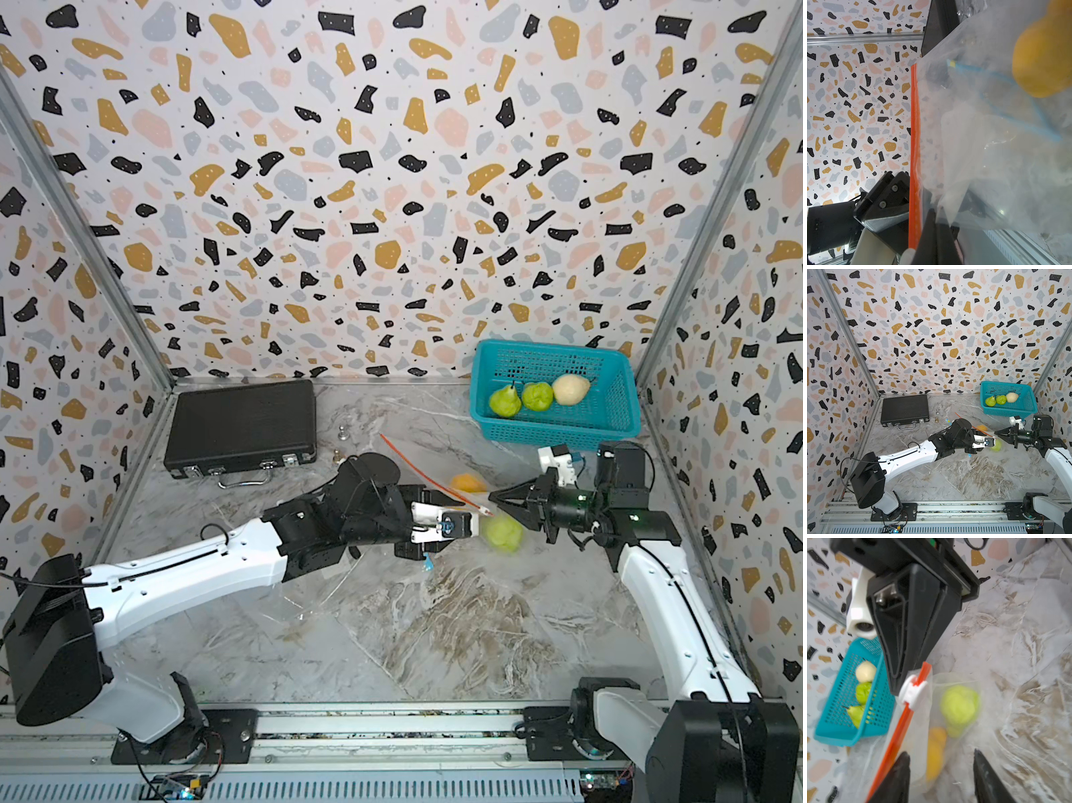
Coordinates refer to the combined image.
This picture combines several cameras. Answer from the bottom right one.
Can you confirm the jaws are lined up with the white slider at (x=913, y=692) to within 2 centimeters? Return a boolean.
False
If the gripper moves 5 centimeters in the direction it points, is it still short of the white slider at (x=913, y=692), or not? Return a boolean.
False
